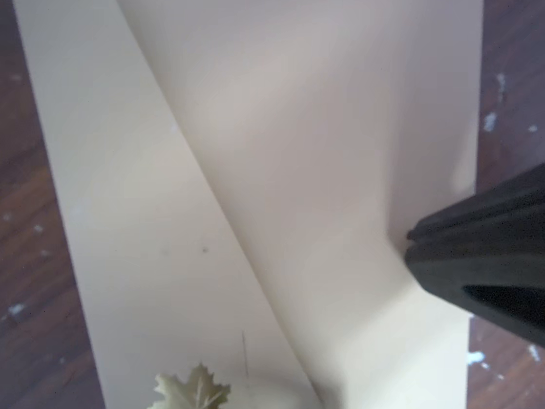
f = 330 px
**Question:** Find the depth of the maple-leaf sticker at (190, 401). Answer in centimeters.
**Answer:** The range from the camera to the maple-leaf sticker at (190, 401) is 9.0 centimeters.

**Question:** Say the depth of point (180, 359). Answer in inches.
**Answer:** Along the camera's viewing axis, point (180, 359) is 3.5 inches out.

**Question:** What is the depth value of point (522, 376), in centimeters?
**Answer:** The estimated depth of point (522, 376) from the camera is 10.8 centimeters.

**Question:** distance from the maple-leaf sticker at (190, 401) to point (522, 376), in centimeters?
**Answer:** The distance of the maple-leaf sticker at (190, 401) from point (522, 376) is about 11.0 centimeters.

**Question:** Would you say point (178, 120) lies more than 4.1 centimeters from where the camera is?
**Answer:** yes

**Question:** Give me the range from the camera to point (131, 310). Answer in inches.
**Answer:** The distance between the lens and point (131, 310) is 3.3 inches.

